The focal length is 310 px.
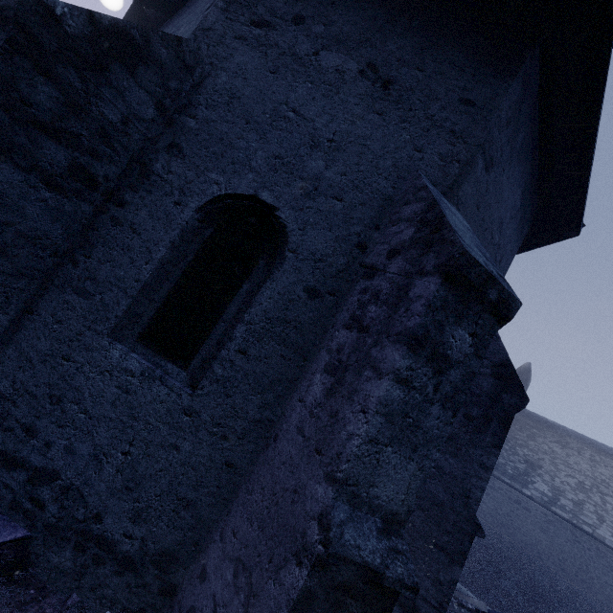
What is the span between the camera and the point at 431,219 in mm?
2424

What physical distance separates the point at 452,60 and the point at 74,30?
11.8ft

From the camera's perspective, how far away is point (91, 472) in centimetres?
266

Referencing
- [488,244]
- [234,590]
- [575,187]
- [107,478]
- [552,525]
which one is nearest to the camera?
[234,590]

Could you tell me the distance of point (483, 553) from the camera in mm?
11023

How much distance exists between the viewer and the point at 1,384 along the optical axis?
9.09ft

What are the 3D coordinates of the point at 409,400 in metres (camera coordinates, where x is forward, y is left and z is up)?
(1.94, -0.65, -0.60)

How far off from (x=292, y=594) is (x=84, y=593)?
6.84ft

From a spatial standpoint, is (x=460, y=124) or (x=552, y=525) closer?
(x=460, y=124)

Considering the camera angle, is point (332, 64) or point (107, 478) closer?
point (107, 478)

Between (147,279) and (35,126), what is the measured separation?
138 centimetres

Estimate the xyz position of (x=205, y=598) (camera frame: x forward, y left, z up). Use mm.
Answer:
(2168, 715, -2063)

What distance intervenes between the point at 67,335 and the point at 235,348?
1.56 meters

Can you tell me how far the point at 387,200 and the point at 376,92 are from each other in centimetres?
125

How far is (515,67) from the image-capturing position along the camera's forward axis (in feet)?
11.1

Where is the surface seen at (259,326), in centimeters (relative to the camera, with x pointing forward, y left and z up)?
(289, 45, -19)

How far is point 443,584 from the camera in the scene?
3.97 metres

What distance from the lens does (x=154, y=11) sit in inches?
243

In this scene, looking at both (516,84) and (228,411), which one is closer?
(228,411)

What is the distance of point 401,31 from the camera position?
344 cm

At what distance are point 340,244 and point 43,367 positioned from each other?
298cm

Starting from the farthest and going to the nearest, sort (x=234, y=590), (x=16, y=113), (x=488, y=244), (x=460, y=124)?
(x=488, y=244) → (x=460, y=124) → (x=16, y=113) → (x=234, y=590)

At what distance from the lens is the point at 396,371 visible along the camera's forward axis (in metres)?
1.90
